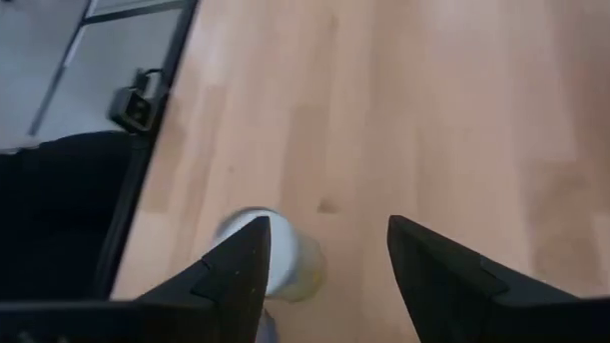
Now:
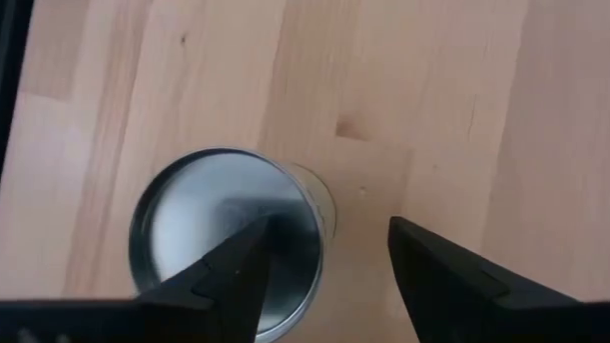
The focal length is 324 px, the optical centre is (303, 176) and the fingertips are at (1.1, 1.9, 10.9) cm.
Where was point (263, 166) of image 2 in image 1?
[276, 216]
